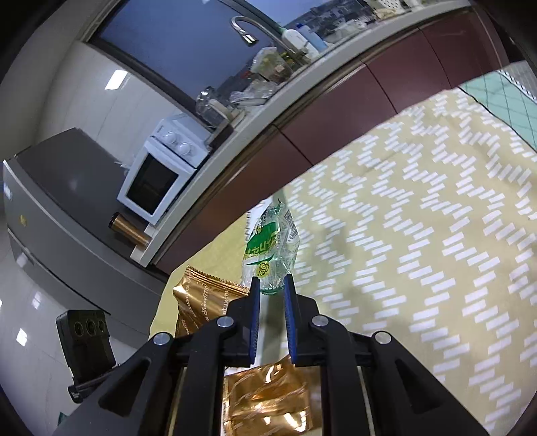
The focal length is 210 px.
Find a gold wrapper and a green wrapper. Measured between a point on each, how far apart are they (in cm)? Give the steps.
Gold wrapper: at (202, 295), depth ≈ 14.9 cm
Green wrapper: at (273, 242), depth ≈ 13.4 cm
Offset across the image ≈ 6.9 cm
Depth offset = 14.9 - 13.4 = 1.5 cm
Distance = √(offset across the image² + depth offset²) = √(6.9² + 1.5²) = 7.1 cm
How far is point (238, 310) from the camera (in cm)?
9.1
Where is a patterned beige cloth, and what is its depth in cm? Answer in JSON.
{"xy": [416, 223], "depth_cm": 12.3}
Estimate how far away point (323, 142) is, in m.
0.540
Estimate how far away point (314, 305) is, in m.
0.092
